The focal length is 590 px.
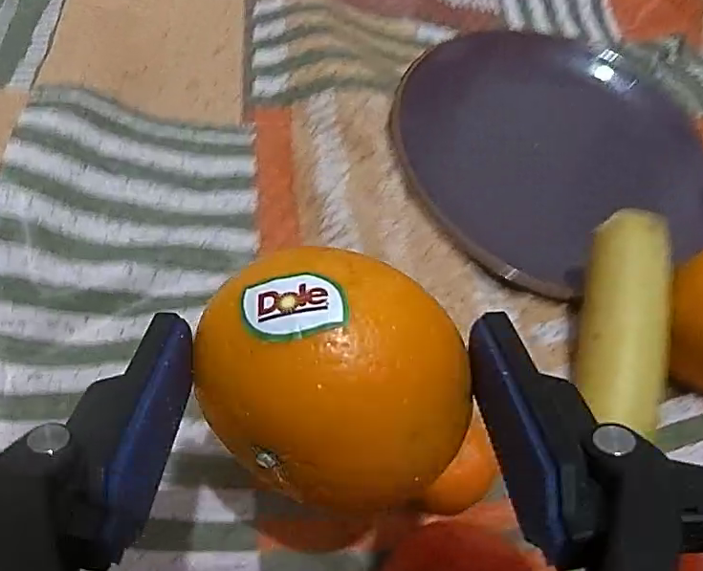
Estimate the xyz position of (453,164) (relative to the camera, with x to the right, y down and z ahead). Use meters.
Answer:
(0.051, -0.058, 0.283)

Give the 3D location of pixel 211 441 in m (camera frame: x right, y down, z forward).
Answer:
(-0.048, 0.056, 0.198)

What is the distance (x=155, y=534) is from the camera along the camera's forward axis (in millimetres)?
174

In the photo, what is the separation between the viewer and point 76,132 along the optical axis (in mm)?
249

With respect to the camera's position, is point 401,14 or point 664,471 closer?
point 664,471

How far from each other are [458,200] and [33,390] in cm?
20.2

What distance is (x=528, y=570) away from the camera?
15.4cm

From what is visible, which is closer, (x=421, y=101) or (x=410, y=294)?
(x=410, y=294)

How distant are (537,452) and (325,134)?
0.797ft

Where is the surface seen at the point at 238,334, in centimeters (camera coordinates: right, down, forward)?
(-2.0, 0.9, 10.4)

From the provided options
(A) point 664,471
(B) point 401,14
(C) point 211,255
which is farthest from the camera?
(B) point 401,14

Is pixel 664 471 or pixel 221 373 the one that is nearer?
pixel 664 471

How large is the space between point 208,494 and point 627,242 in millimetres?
182

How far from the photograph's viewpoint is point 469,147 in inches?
11.49

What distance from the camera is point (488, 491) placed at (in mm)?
201

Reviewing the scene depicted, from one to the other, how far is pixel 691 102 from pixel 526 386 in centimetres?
35.4

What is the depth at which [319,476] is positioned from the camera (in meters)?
0.104

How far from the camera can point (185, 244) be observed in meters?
0.250

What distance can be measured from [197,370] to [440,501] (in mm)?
109

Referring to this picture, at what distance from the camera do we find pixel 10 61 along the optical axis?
0.881 feet

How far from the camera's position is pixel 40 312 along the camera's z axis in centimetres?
21.4

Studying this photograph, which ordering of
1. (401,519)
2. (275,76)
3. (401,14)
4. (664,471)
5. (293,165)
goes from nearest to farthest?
1. (664,471)
2. (401,519)
3. (293,165)
4. (275,76)
5. (401,14)

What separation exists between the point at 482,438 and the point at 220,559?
95 millimetres
